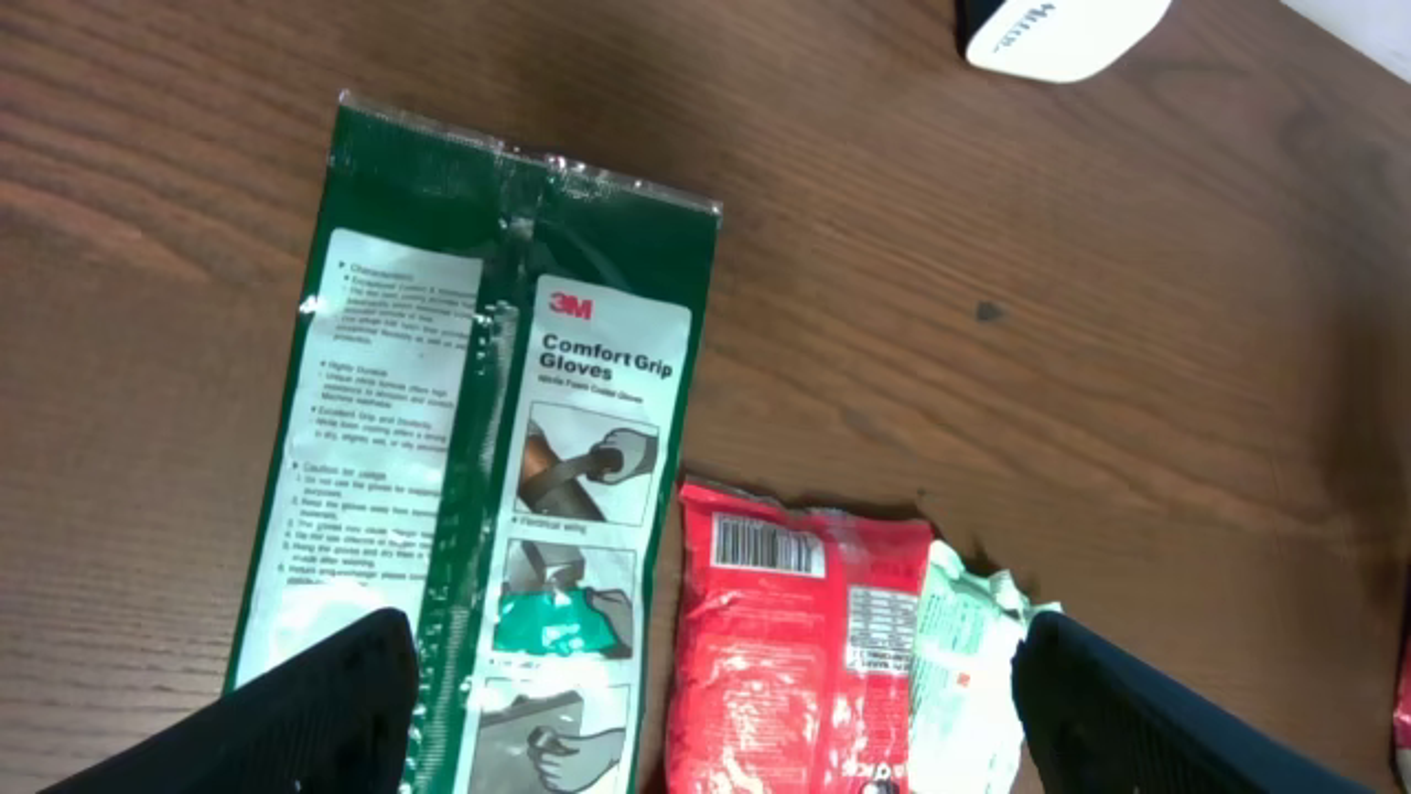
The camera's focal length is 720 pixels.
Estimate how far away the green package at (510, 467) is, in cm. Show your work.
Physical size ≈ 13.1 cm
Endpoints: (280, 424), (665, 497)
Apparent size = √((665 − 280)² + (497 − 424)²) = 392 px
Depth = focal length × physical size / apparent size = 720 × 13.1 / 392 = 24.1 cm
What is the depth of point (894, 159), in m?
0.340
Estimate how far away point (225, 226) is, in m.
0.235
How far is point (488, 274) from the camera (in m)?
0.251
